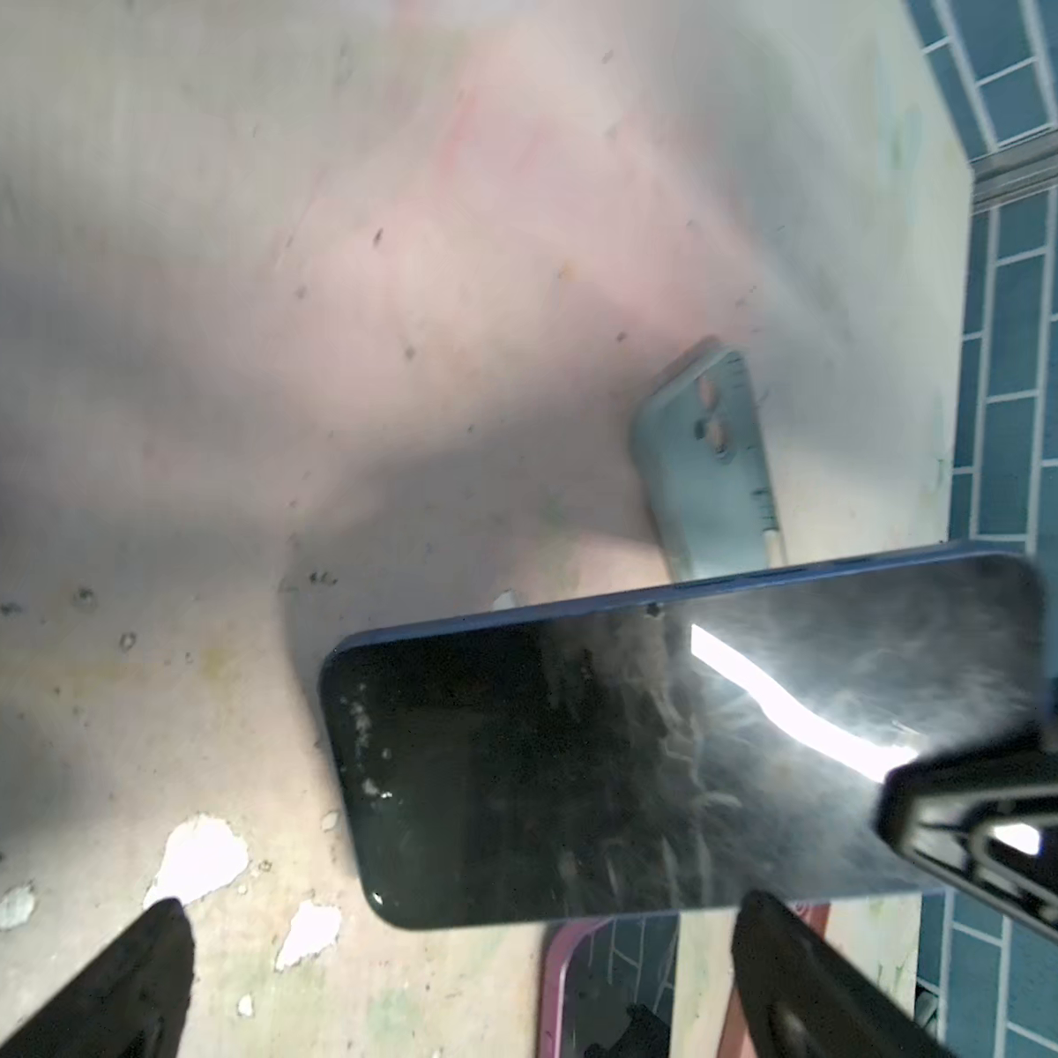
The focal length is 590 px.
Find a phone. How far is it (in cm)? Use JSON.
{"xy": [637, 751], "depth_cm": 11.9}
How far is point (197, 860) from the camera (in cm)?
12.7
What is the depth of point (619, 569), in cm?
21.7
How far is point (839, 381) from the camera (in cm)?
34.9
